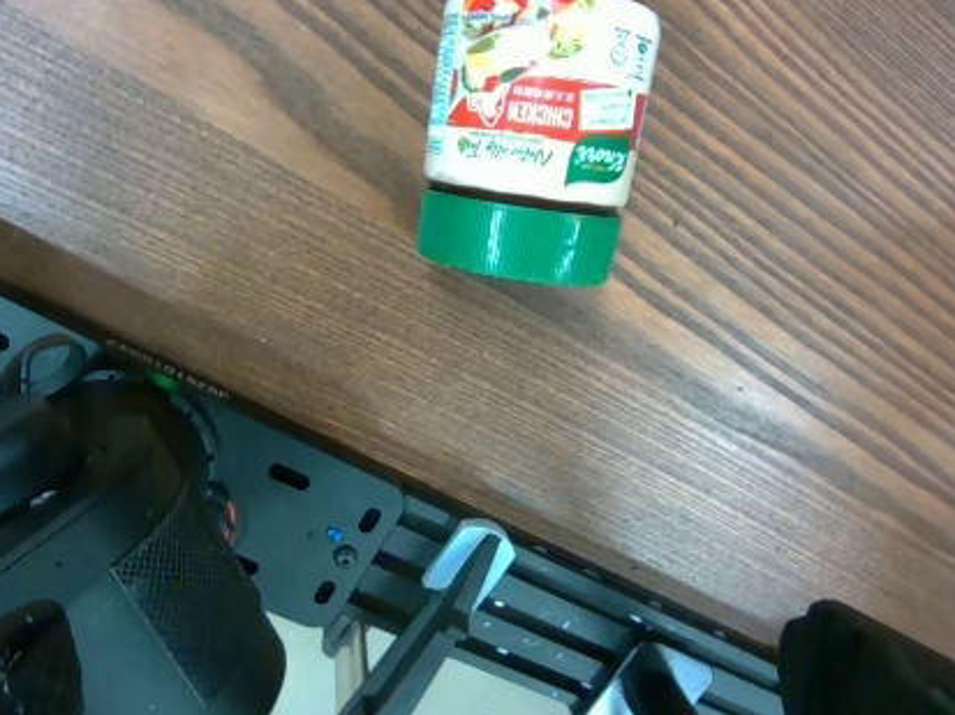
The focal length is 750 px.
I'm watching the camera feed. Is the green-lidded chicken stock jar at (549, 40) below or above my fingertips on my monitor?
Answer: In the photo, the green-lidded chicken stock jar at (549, 40) is above the fingertips.
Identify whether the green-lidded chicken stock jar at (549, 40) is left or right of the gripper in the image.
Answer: Right, I think.
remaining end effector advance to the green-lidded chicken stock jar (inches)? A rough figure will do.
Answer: 6 in forward.
